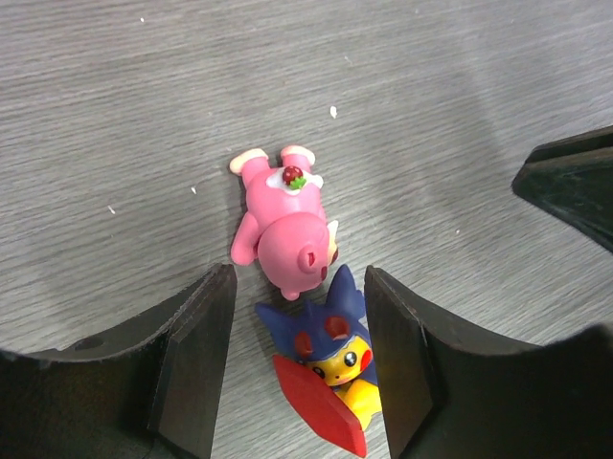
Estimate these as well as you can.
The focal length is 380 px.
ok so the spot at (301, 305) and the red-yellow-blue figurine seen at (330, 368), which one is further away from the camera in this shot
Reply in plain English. The more distant is the spot at (301, 305).
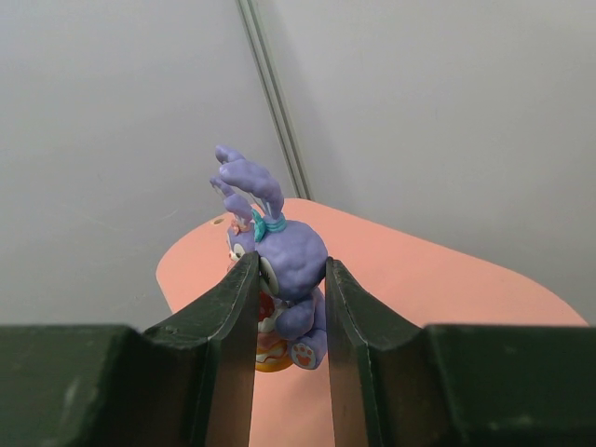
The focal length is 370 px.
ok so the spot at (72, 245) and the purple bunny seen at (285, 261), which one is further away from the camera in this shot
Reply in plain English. The more distant is the spot at (72, 245).
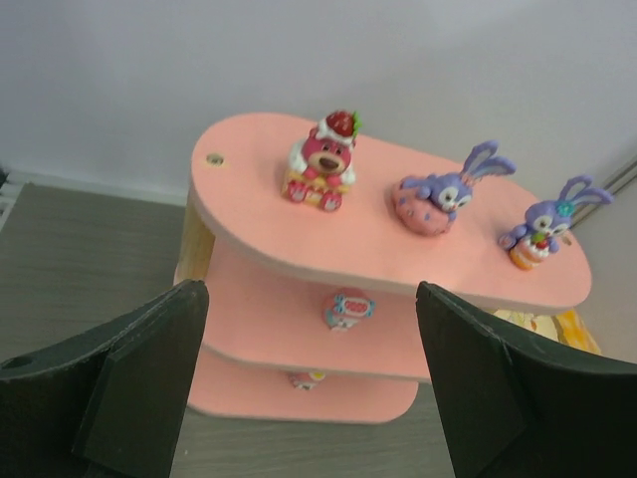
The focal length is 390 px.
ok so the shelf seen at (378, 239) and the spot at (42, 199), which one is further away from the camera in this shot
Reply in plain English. The more distant is the spot at (42, 199).
